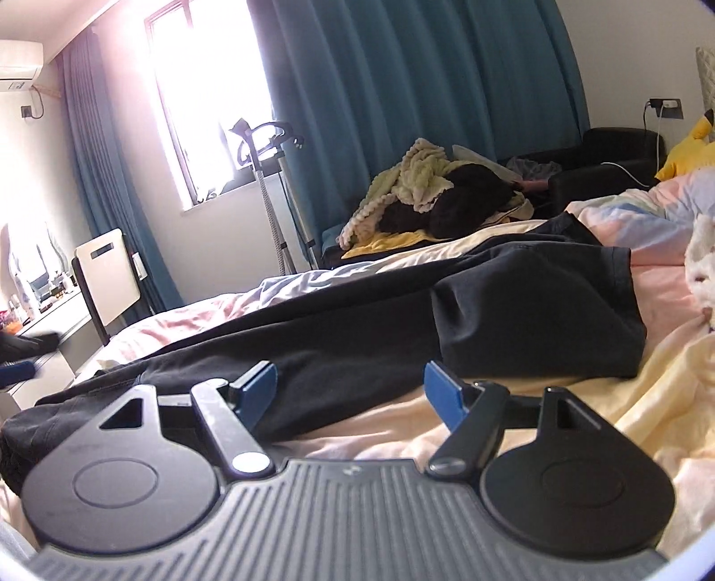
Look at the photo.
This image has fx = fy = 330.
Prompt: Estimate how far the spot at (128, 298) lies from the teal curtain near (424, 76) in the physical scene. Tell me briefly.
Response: Estimated: 1.69 m.

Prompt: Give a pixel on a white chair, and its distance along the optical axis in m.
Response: (109, 272), 1.11 m

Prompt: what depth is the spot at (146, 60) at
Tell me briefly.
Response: Roughly 1.36 m.

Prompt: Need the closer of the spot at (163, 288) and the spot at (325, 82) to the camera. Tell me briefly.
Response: The spot at (325, 82), by the look of it.

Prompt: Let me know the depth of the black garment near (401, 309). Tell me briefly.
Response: That's 0.40 m.

